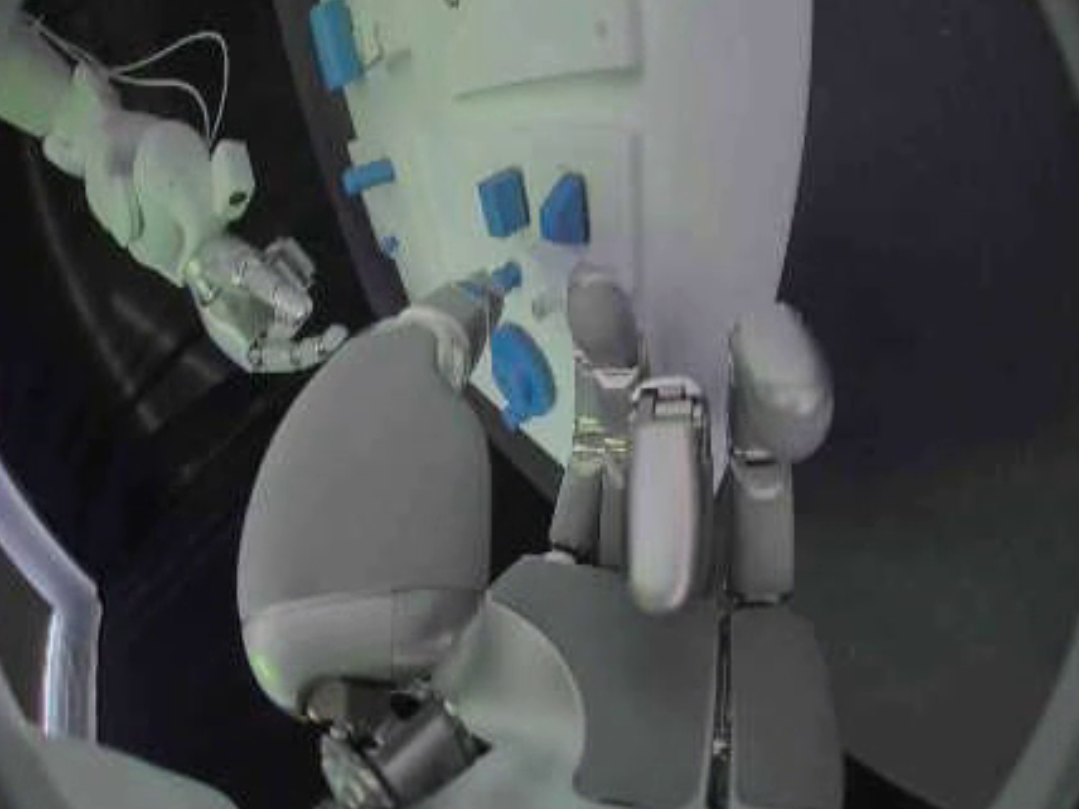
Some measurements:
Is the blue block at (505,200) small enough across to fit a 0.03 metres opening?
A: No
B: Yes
B
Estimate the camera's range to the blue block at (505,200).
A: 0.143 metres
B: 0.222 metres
A
